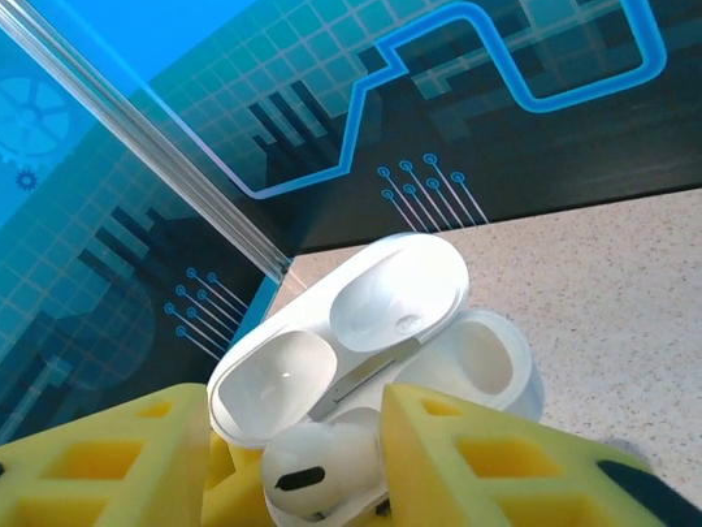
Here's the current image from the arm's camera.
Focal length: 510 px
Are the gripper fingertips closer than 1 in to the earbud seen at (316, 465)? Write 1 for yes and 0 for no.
1
